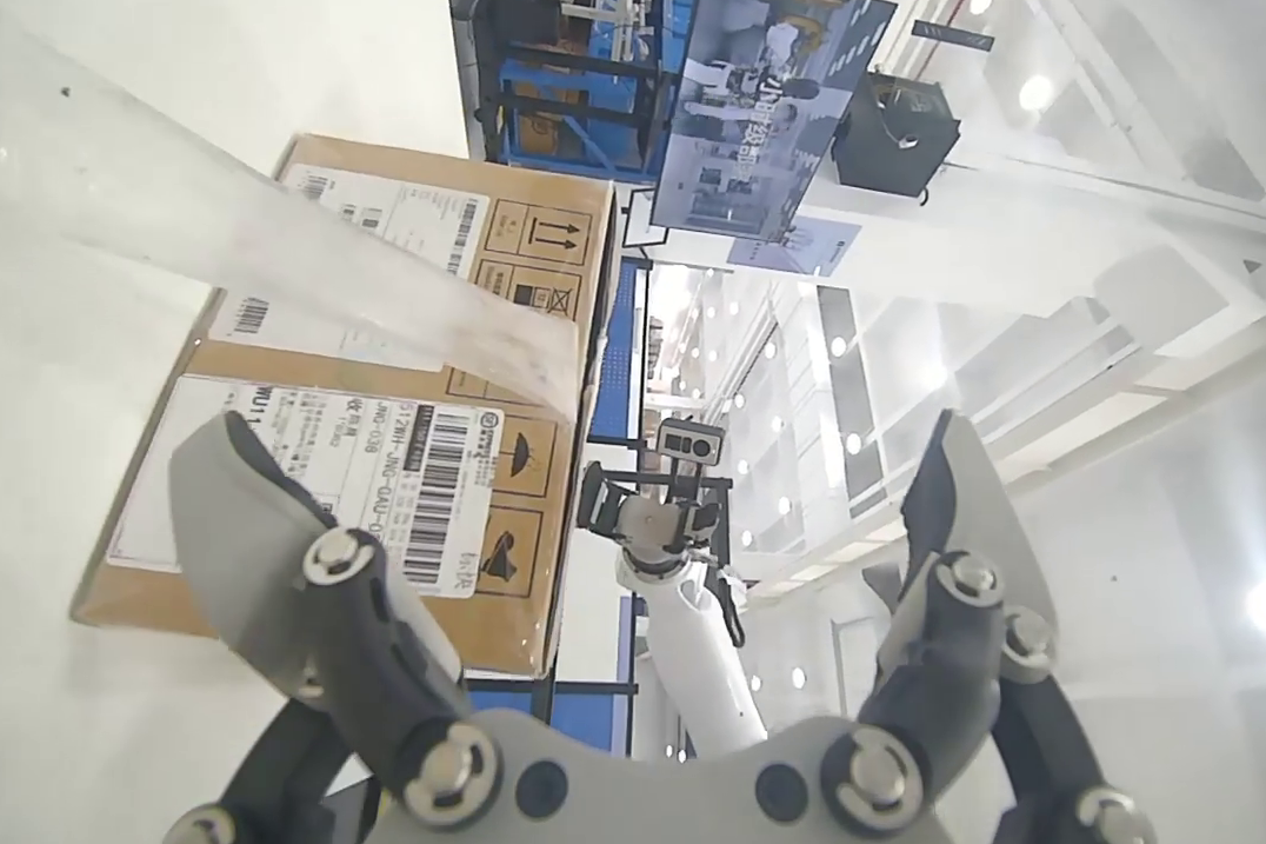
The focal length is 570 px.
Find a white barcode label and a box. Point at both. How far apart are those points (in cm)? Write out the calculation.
White barcode label: pixel (408, 471), depth ~ 21.7 cm
Box: pixel (460, 471), depth ~ 22.1 cm
Offset across the image ~ 1.9 cm
Depth offset = 22.1 - 21.7 = 0.4 cm
Distance = sqrt(offset across the image**2 + depth offset**2) = sqrt(1.9**2 + 0.4**2) = 1.9 cm
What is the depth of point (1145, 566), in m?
4.593
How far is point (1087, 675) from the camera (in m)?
4.502
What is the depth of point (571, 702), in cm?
287.6
